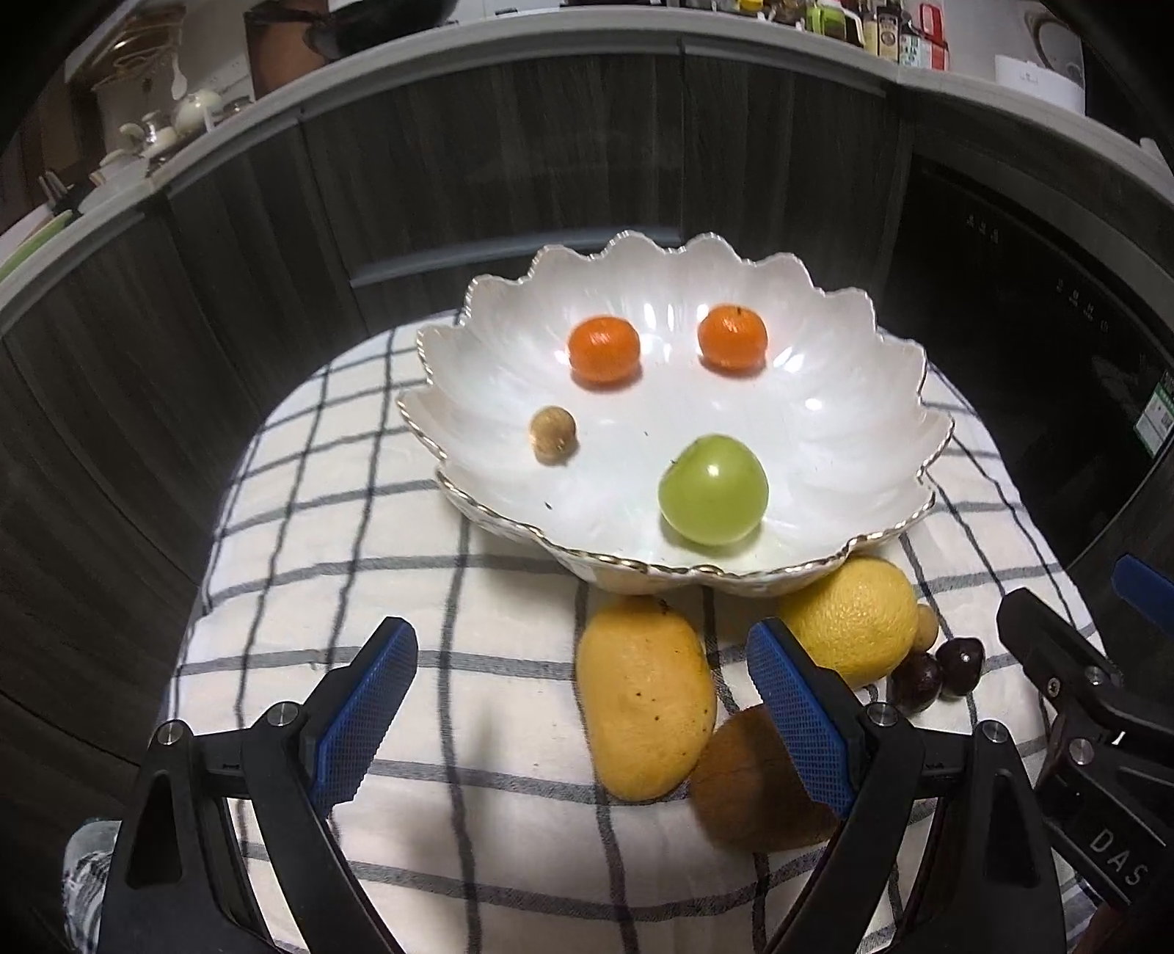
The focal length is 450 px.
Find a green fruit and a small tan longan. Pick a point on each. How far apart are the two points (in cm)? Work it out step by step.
Green fruit: pixel (714, 489), depth ~ 17.7 cm
Small tan longan: pixel (552, 434), depth ~ 23.2 cm
Gap in the image plane ~ 7.5 cm
Depth gap = 23.2 - 17.7 = 5.5 cm
Total distance = sqrt(gap in the image plane**2 + depth gap**2) = sqrt(7.5**2 + 5.5**2) = 9.3 cm
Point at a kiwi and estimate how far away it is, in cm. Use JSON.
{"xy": [748, 786], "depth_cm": 11.0}
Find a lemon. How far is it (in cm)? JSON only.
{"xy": [855, 624], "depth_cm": 13.4}
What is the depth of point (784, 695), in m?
0.09
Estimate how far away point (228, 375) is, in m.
0.76
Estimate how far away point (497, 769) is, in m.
0.15
